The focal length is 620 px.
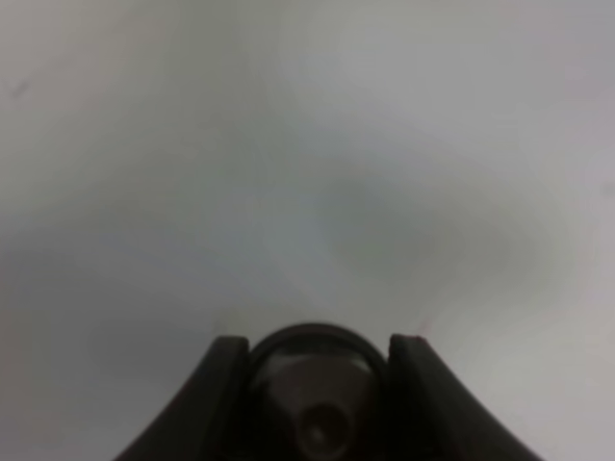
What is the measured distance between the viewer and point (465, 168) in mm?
185

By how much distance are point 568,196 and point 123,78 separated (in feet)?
0.437

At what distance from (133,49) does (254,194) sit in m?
0.055

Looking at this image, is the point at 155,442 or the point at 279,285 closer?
the point at 155,442

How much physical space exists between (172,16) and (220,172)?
1.92 inches

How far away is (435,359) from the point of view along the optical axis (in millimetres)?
108

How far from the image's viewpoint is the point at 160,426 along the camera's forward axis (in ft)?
0.280

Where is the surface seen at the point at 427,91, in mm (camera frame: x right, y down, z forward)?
(35, -41, 186)

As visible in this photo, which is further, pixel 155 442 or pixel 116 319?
pixel 116 319

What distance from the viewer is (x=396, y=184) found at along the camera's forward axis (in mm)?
183

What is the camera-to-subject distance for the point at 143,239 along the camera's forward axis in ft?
0.573

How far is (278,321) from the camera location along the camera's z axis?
174 mm

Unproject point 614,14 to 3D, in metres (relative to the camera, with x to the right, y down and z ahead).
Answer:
(0.094, -0.066, 0.196)

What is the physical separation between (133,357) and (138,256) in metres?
0.028

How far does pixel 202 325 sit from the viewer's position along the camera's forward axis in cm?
17.4

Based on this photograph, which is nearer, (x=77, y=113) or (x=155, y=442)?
(x=155, y=442)

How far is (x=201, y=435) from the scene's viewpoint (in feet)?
0.277

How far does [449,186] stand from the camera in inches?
7.23

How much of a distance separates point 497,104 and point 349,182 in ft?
0.166

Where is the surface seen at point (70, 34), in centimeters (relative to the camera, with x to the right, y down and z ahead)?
(-6.8, -5.6, 18.0)

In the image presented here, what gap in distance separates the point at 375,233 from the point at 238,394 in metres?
0.086
